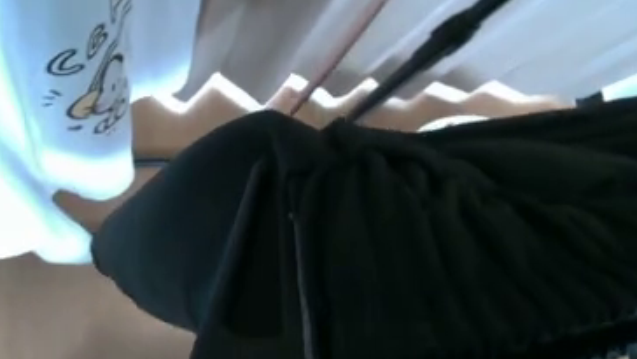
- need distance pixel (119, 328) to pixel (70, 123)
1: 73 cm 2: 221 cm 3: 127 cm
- 1
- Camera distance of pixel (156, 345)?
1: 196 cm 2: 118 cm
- 2
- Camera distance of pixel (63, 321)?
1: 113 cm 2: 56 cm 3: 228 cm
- 1
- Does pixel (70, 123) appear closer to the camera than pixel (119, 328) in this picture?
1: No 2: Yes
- 2
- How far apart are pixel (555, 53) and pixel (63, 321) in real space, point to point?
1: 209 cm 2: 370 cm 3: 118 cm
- 3
